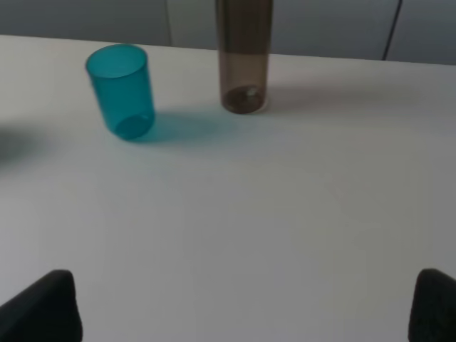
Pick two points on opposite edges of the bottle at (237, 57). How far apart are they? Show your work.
True span ≈ 6.0 cm
Opposite edges: (219, 57), (268, 57)
Apparent span = 268 − 219 = 49 px
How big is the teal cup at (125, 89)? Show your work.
True span ≈ 11.4 cm
Opposite edges: (110, 45), (142, 135)
Apparent span = √((142 − 110)² + (135 − 45)²) = 96 px
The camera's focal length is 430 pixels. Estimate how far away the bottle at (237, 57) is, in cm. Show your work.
Distance from the camera = focal length × true span / apparent span = 430 × 6.0 / 49 = 52.7 cm
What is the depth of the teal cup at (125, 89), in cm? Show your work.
Distance from the camera = focal length × true span / apparent span = 430 × 11.4 / 96 = 51.1 cm
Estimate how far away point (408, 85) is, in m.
0.608
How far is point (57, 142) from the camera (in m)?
0.549
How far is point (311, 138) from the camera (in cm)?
54.0
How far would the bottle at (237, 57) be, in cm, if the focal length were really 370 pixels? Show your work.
Distance from the camera = focal length × true span / apparent span = 370 × 6.0 / 49 = 45.3 cm
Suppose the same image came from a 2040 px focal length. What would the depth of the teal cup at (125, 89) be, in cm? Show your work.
Distance from the camera = focal length × true span / apparent span = 2040 × 11.4 / 96 = 242.2 cm
